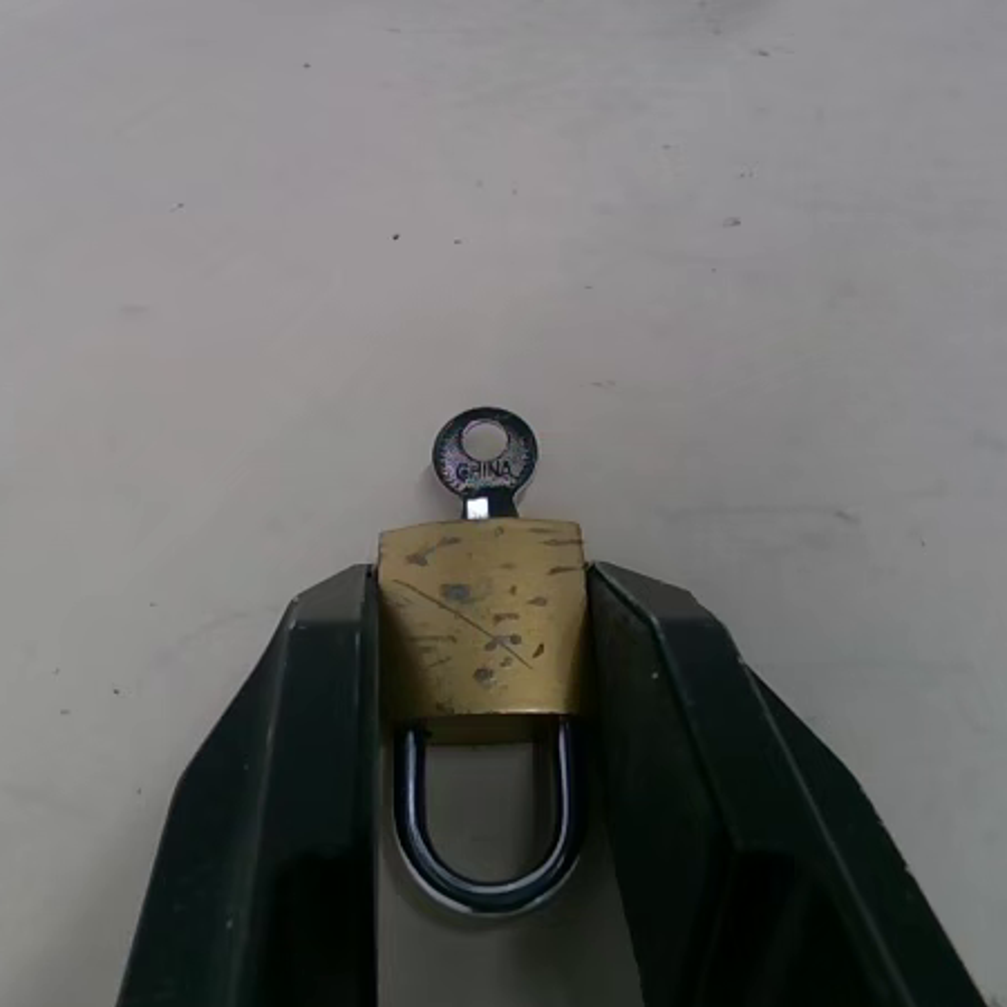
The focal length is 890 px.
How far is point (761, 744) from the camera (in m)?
0.065
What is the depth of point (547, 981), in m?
0.081
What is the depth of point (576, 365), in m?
0.113
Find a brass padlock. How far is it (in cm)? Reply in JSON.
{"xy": [482, 591], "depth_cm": 9.1}
